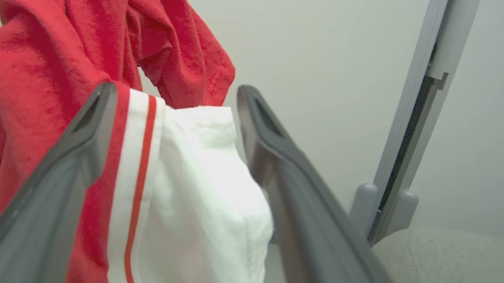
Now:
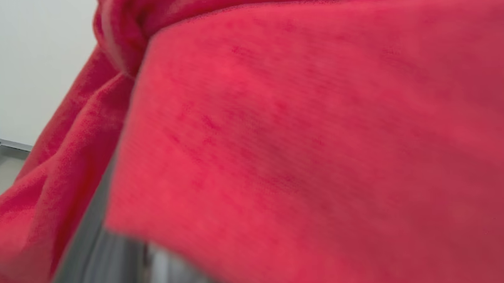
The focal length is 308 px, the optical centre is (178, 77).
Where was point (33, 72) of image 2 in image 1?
hidden
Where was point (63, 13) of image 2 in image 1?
hidden
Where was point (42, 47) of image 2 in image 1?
hidden
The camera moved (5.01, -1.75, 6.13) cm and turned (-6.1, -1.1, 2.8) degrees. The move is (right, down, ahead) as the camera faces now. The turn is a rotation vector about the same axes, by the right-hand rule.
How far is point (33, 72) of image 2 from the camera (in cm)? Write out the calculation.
Match in image 1: hidden, so can't triangulate
Estimated depth ≈ 76.5 cm
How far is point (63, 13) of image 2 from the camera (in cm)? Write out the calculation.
Match in image 1: hidden, so can't triangulate
Estimated depth ≈ 67.4 cm
